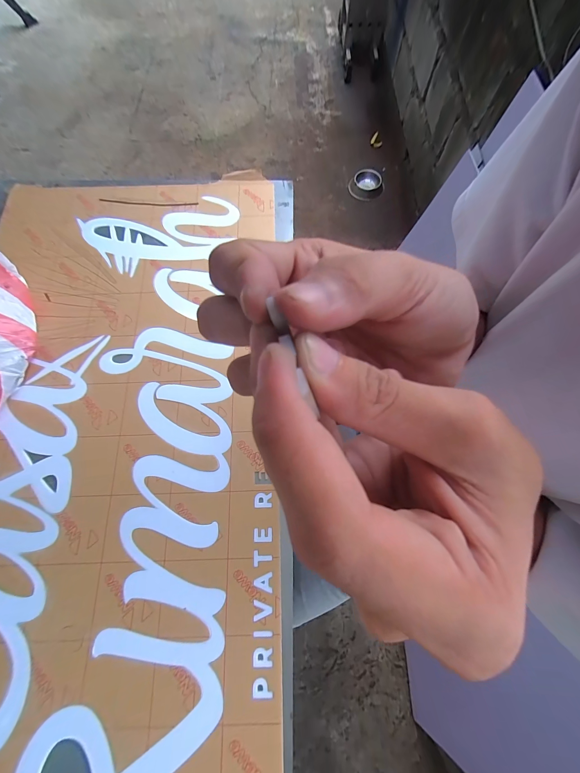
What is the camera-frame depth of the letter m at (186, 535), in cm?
45.6
